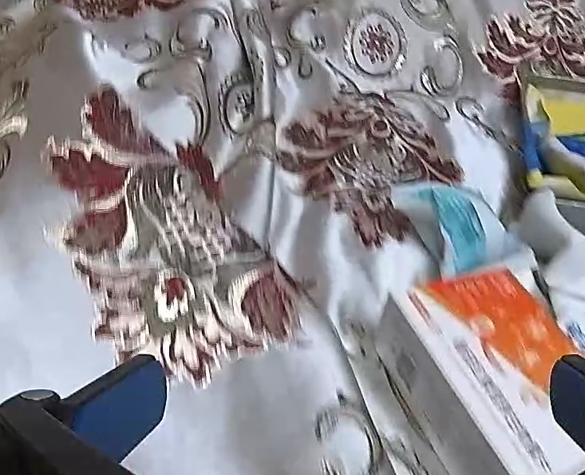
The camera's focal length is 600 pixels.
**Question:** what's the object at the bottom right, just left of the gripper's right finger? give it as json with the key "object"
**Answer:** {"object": "orange and white box"}

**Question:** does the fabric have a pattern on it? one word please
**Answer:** yes

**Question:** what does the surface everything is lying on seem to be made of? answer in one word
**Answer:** fabric

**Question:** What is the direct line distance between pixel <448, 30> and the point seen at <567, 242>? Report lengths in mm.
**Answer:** 328

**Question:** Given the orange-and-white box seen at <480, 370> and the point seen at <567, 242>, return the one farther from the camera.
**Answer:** point seen at <567, 242>

